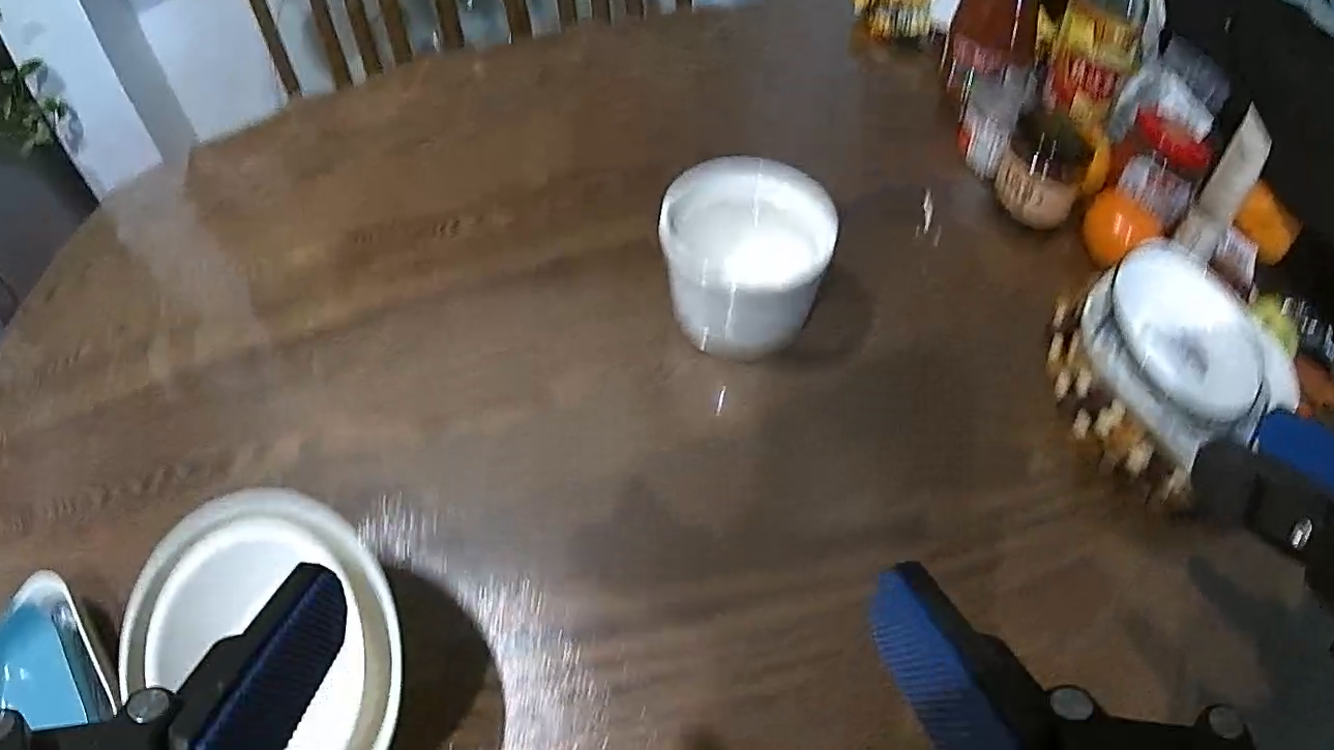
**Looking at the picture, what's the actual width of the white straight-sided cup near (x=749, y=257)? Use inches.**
3.0

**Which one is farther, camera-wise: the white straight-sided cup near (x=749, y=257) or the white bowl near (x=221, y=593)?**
white straight-sided cup

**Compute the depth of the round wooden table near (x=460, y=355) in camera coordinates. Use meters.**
0.340

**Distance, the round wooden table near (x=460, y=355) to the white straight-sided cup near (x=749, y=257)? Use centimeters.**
16.5

